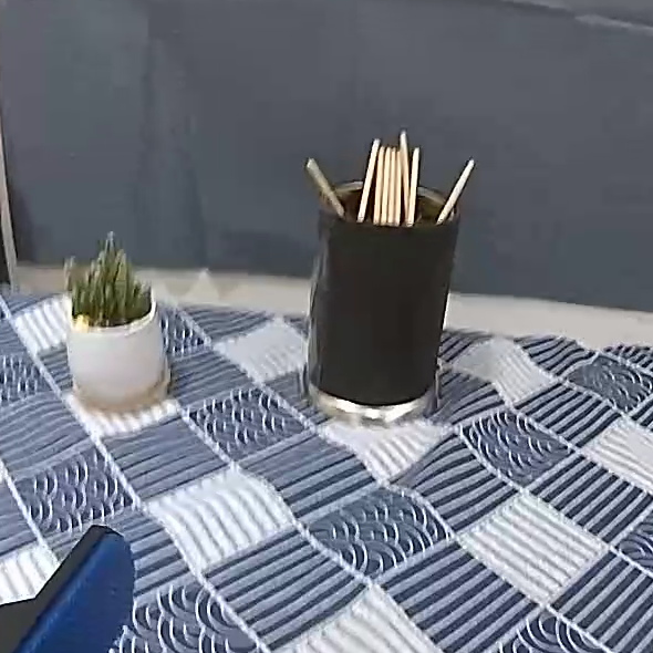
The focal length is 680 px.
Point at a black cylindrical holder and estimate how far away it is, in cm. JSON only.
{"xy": [380, 323], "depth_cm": 49.7}
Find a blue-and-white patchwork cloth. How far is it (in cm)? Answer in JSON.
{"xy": [407, 617], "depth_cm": 37.3}
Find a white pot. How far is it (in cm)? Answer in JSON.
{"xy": [114, 339], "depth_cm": 46.7}
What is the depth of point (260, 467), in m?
0.471
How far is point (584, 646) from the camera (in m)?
0.365
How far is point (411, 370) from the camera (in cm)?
52.8
